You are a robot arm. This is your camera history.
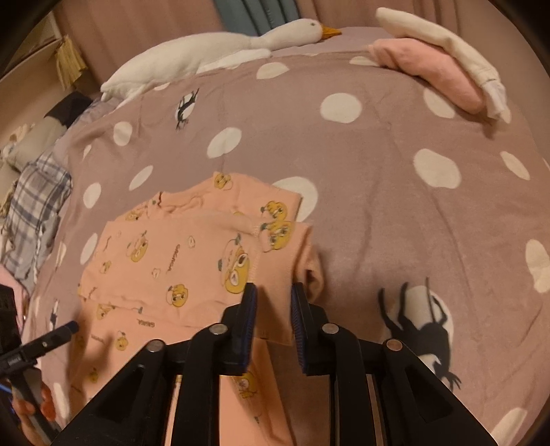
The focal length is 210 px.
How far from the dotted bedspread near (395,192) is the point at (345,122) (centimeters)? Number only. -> 15
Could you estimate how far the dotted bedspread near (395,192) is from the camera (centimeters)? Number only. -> 17
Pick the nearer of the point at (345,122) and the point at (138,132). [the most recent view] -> point at (345,122)
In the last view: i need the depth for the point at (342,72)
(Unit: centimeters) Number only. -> 29
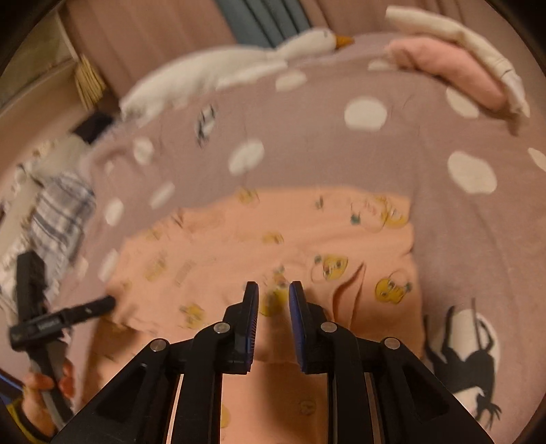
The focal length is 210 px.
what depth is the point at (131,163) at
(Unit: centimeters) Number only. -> 43
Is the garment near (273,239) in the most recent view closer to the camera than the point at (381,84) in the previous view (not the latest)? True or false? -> True
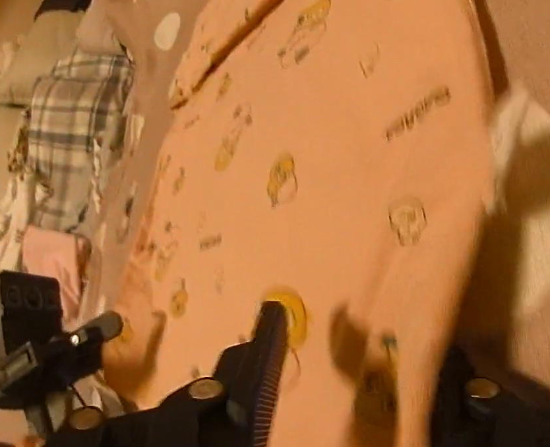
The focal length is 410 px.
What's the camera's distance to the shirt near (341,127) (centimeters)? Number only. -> 15
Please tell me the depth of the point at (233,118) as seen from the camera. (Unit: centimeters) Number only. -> 25
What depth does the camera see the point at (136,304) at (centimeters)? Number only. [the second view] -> 20
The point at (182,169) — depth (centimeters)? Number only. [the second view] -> 37
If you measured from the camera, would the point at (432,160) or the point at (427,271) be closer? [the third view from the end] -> point at (427,271)
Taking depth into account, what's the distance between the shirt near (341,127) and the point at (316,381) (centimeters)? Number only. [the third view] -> 9
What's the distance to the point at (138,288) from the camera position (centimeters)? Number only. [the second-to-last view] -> 22
